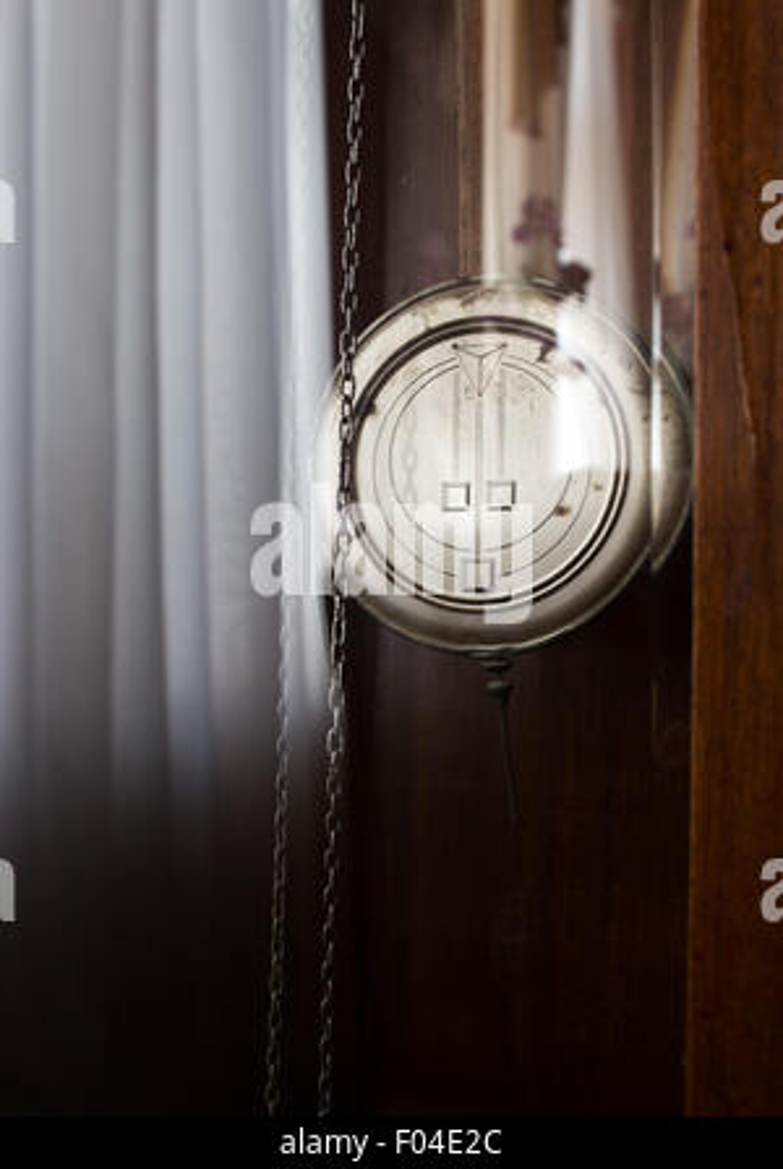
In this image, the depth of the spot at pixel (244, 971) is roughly 587 millimeters.
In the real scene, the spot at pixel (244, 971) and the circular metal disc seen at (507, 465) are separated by 238 millimeters, point to point.
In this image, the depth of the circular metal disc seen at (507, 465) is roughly 567 millimeters.
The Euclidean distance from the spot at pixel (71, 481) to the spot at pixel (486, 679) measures 191 millimeters.
